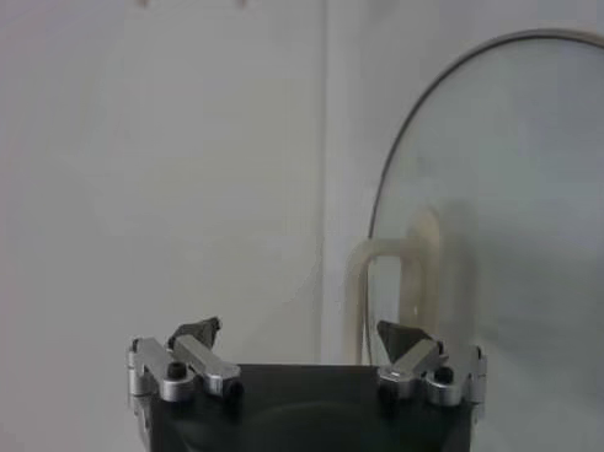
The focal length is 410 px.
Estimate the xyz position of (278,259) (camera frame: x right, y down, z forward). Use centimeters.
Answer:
(-3.2, 4.5, 53.9)

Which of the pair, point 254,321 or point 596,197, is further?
point 254,321

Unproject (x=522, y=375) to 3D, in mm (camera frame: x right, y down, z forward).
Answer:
(105, 72, 198)

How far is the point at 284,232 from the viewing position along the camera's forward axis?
0.540 metres

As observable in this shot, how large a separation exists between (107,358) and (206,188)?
0.833 feet

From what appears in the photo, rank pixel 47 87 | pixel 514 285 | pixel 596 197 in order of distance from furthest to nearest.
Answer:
1. pixel 47 87
2. pixel 514 285
3. pixel 596 197

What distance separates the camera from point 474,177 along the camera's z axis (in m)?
0.235

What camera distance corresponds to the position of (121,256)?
507 millimetres

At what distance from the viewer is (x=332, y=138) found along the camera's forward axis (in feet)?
1.691

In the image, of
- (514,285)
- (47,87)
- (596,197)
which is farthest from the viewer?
(47,87)

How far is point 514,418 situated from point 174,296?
0.418 meters

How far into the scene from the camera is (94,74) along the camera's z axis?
19.58 inches

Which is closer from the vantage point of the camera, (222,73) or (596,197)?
(596,197)

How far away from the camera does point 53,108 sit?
0.491 metres

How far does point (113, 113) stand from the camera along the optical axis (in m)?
0.502

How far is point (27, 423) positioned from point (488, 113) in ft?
2.016

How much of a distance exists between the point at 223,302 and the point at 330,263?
0.492 feet

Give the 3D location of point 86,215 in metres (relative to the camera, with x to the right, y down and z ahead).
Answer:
(-0.273, -0.013, 0.500)

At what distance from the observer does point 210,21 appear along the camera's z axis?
518 mm

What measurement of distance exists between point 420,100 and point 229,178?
0.292m

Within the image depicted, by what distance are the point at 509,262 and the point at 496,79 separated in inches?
3.80

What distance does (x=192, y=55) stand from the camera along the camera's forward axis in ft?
1.691

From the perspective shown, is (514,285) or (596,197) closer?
(596,197)
